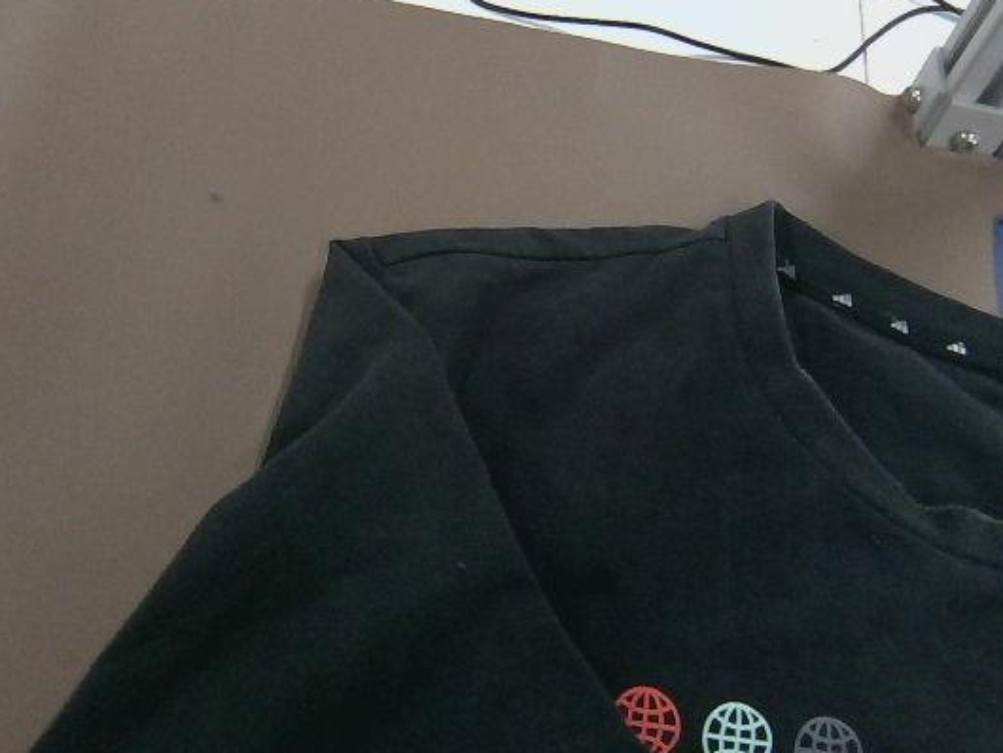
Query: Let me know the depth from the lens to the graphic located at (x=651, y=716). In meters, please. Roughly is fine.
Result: 0.23 meters
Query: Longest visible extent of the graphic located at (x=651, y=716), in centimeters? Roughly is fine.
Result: 2 centimeters
